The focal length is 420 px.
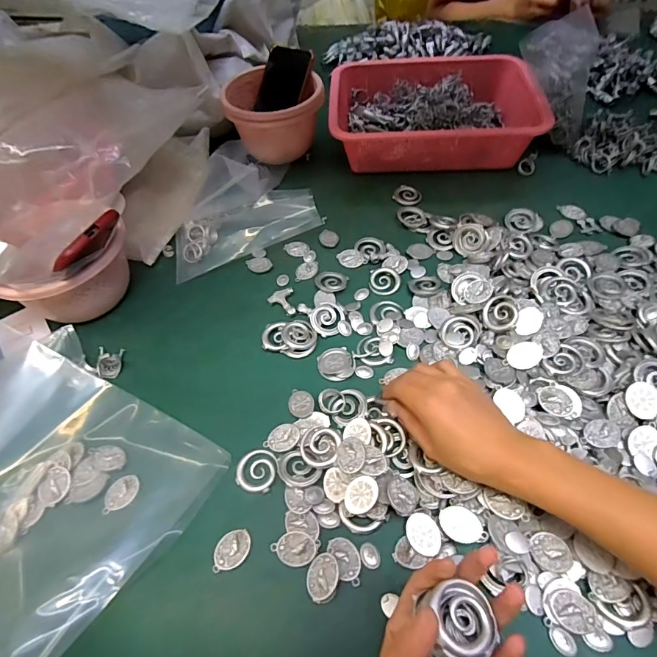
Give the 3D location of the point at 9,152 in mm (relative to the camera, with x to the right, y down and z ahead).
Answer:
(-335, -184, 439)

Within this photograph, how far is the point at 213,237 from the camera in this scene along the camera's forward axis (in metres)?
0.563

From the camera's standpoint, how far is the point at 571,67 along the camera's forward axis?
77.5 cm

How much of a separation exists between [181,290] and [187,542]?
29.2cm

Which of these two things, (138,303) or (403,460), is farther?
(138,303)

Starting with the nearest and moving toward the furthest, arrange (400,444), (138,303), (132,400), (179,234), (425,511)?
1. (425,511)
2. (400,444)
3. (132,400)
4. (138,303)
5. (179,234)

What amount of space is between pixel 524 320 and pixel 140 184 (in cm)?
53.8

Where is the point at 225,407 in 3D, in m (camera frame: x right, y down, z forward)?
(-0.103, 0.079, 0.419)

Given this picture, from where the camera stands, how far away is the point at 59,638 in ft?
0.941

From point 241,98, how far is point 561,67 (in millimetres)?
603

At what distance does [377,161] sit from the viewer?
609 millimetres

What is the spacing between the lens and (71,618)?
0.959 ft

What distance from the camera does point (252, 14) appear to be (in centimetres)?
68.6

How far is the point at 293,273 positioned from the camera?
0.526m

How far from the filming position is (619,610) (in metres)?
0.307

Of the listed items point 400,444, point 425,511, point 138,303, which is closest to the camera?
point 425,511

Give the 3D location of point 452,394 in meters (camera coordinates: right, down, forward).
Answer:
(0.096, 0.051, 0.326)

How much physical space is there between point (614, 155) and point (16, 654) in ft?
2.763

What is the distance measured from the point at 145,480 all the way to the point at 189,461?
0.141 ft

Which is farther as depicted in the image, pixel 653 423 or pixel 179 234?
pixel 179 234

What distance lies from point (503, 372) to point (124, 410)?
1.243 ft

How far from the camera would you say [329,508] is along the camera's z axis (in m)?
0.358

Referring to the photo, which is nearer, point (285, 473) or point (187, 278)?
point (285, 473)
